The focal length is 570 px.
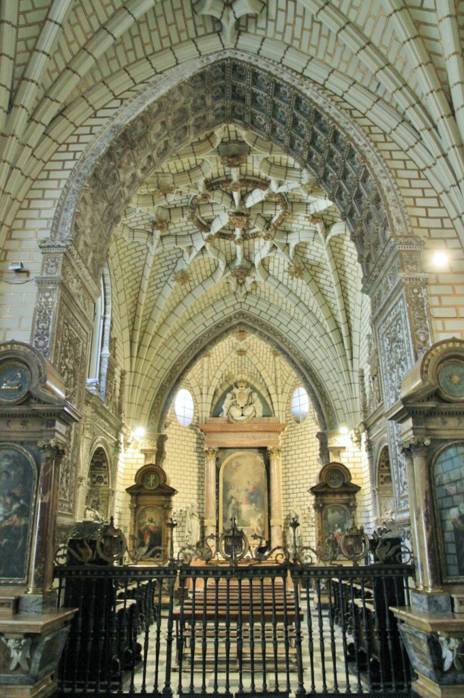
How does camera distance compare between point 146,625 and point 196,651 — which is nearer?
point 146,625

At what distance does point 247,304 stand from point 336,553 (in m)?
12.5

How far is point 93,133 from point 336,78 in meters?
3.68

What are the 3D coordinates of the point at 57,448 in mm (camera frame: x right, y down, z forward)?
(-1862, 1058, 6070)

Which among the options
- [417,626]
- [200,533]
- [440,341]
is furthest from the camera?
[200,533]

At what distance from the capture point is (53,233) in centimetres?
752

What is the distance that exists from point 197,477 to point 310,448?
4.32 metres

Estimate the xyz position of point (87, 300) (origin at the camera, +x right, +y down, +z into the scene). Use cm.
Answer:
(-218, -72, 857)

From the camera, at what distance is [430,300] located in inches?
286

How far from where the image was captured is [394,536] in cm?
698

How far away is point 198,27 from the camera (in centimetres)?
880

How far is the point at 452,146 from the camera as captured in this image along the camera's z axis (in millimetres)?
7457

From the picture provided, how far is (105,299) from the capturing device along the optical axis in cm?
1420

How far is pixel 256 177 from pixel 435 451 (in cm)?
903

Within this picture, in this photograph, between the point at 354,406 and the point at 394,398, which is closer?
the point at 394,398

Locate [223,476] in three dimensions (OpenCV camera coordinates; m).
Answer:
(-0.33, 4.70, 20.91)

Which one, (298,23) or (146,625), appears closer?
(146,625)

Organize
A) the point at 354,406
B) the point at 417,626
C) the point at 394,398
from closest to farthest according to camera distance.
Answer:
the point at 417,626, the point at 394,398, the point at 354,406

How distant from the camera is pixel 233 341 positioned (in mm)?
22281

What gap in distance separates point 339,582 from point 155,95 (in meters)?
7.11

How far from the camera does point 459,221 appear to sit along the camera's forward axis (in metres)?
7.64

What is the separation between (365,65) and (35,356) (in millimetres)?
6092

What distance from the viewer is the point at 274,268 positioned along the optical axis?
1691 centimetres
